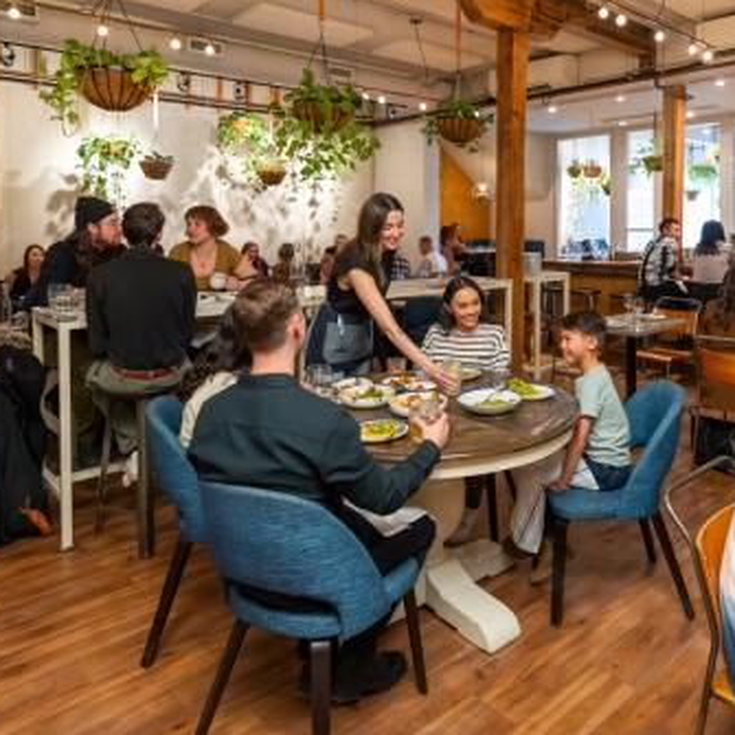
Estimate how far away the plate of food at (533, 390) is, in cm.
327.3
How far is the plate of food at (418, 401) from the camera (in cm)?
294.1
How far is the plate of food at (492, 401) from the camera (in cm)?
302.7
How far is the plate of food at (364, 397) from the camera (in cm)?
312.2
